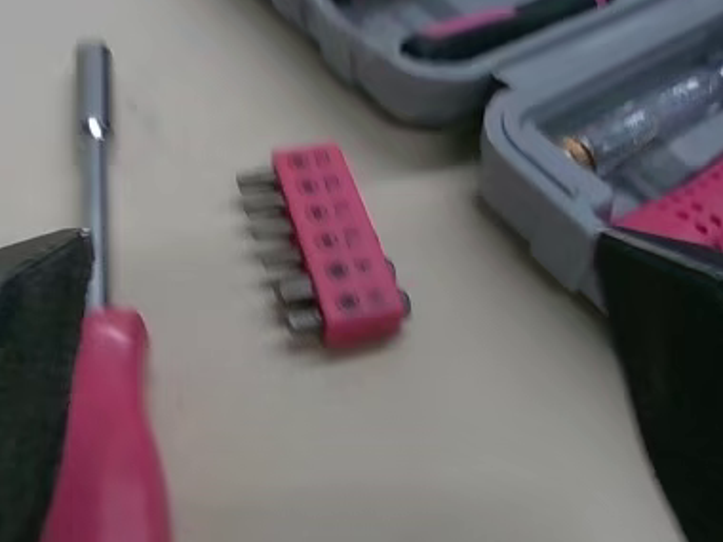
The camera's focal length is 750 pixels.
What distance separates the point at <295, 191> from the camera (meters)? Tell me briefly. The point at <295, 191> sits about 0.172 m away.
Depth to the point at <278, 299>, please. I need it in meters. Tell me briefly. Roughly 0.159 m from the viewpoint.
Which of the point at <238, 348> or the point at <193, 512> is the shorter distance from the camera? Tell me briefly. The point at <193, 512> is the nearer one.
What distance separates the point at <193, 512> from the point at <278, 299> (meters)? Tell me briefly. I get 0.048 m.
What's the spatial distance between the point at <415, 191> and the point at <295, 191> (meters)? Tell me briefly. It comes to 0.029 m.
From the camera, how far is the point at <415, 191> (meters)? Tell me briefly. That's 0.180 m.
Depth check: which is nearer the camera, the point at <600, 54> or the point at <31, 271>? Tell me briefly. The point at <31, 271> is closer.
